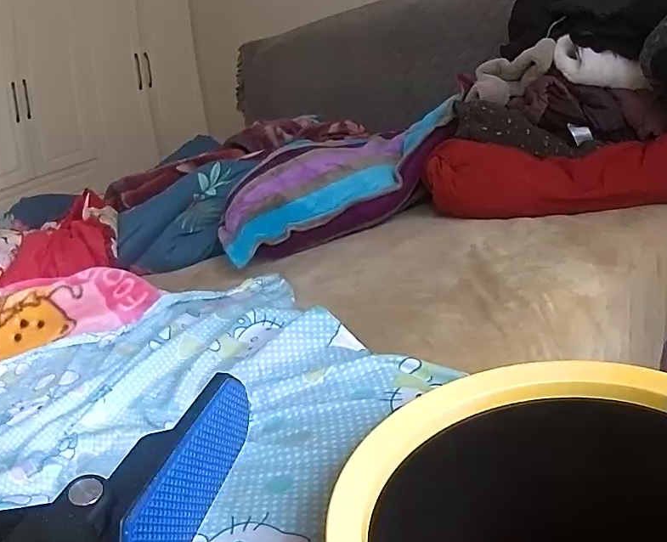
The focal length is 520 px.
what depth is the point at (47, 107) at
(in feet) Return JSON.
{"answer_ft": 8.3}
The point at (221, 98) vs the yellow-rimmed trash bin at (370, 471), which is nearer the lens? Return JSON.
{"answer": "yellow-rimmed trash bin at (370, 471)"}
Distance of the point at (364, 398) relative to the yellow-rimmed trash bin at (370, 471)? (in feet) Return JSON.
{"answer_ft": 0.5}
Tell me how far it is between the point at (390, 274) and the point at (47, 107). (in feet) Return JSON.
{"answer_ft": 8.7}
Between the point at (390, 274) and the point at (205, 36), which is nearer the lens? Return JSON.
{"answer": "point at (390, 274)"}
By what amount is the point at (653, 216) deeper than the point at (364, 398)? (in feet) Return JSON.
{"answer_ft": 1.0}
